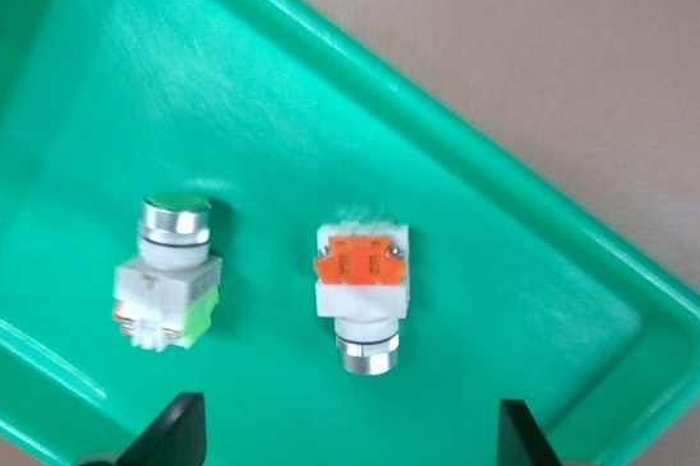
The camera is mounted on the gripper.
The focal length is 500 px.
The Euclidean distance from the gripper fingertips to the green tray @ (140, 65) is seventeen centimetres.
